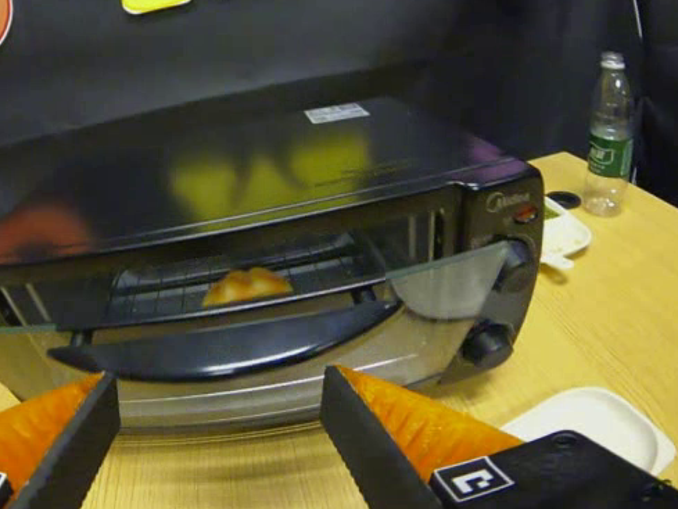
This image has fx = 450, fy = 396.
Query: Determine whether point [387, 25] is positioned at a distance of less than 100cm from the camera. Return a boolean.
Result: True
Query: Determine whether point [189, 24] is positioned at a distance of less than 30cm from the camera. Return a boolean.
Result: False
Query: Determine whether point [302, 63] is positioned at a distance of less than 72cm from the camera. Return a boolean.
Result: True
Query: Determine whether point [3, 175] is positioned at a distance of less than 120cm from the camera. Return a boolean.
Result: True
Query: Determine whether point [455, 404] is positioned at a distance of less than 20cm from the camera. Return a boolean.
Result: False
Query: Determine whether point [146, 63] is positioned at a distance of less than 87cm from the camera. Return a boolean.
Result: True
